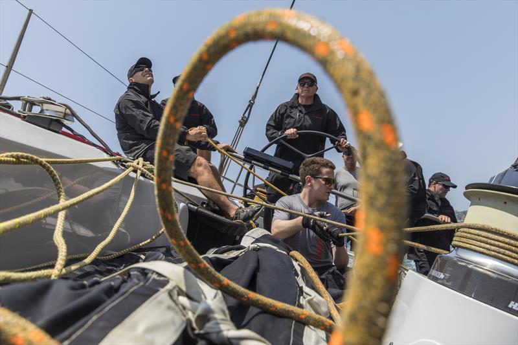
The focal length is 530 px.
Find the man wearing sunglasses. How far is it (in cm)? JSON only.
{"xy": [146, 133], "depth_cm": 366.7}
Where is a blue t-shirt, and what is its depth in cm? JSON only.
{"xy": [306, 235], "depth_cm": 334.8}
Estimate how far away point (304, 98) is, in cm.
447.3
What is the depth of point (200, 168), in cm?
367.4
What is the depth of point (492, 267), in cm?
213.7
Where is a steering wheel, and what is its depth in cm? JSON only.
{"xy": [293, 149], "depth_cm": 381.2}
